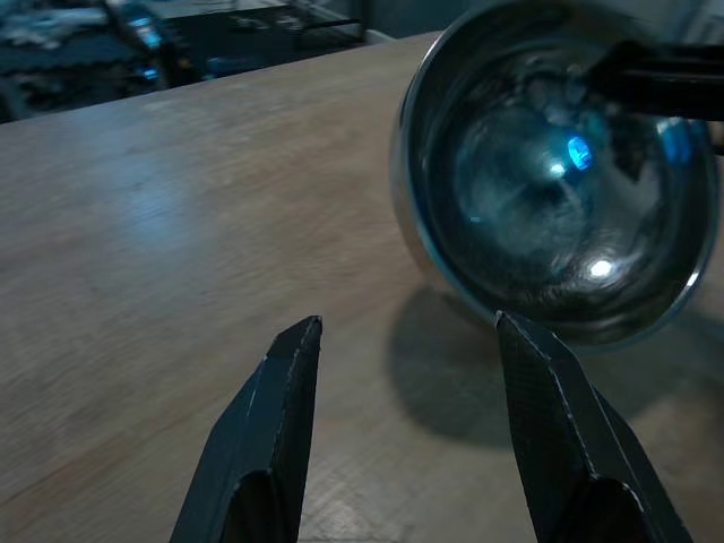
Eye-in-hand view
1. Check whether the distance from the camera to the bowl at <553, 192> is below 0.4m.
yes
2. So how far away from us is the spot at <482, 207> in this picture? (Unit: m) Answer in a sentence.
It's about 0.217m away.
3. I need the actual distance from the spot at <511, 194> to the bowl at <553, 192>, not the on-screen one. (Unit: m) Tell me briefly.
Estimated: 0.022m.
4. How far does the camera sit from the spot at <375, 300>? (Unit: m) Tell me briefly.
0.265m or so.
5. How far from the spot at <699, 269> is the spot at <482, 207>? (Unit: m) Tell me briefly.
Somewhere around 0.095m.
